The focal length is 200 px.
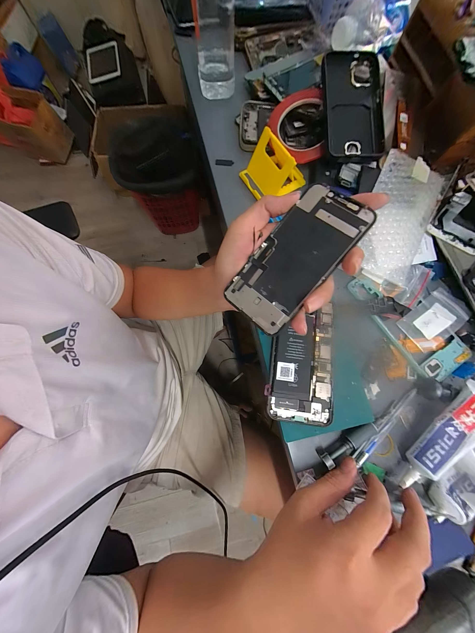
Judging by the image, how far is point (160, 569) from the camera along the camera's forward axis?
0.281 m

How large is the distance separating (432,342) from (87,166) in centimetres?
174.6

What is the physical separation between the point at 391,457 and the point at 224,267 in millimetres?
296

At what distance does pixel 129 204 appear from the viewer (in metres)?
1.140

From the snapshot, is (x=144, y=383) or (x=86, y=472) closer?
(x=86, y=472)

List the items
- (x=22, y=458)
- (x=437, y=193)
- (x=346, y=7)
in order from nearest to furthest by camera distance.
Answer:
1. (x=22, y=458)
2. (x=437, y=193)
3. (x=346, y=7)

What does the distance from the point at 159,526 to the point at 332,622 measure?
96.1 cm

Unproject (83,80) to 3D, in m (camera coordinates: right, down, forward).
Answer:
(-0.827, -1.271, 1.095)

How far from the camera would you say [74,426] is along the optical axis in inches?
8.60

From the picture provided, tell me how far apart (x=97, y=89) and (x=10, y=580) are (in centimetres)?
180.9

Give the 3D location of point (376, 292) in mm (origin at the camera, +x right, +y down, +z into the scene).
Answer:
(192, -33, 279)

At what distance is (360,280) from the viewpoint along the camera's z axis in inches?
11.11

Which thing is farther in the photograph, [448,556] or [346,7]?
[346,7]

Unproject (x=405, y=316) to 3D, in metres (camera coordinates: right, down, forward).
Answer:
(0.224, 0.000, 0.271)

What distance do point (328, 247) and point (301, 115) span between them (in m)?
0.278

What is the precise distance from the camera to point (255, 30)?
0.354 meters

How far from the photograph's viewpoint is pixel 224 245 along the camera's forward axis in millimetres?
207

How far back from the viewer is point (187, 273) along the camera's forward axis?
299mm

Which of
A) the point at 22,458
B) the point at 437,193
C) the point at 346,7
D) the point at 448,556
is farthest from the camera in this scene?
the point at 346,7

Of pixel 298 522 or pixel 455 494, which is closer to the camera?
pixel 298 522

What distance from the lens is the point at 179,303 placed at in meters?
0.308

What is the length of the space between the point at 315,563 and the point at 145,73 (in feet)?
6.405

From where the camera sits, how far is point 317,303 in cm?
17.1
